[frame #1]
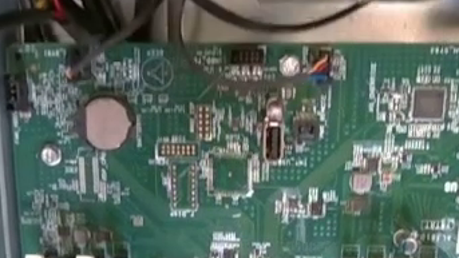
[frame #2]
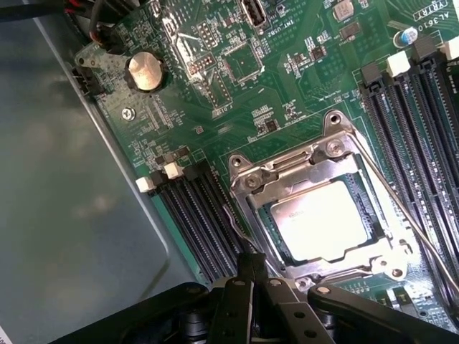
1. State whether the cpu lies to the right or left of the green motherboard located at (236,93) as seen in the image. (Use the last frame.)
Right
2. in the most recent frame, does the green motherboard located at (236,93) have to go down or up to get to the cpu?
Down
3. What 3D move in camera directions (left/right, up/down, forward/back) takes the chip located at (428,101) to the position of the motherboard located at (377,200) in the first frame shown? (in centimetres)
Left 1.6cm, down 3.8cm, forward 1.0cm
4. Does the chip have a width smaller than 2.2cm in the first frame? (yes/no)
Yes
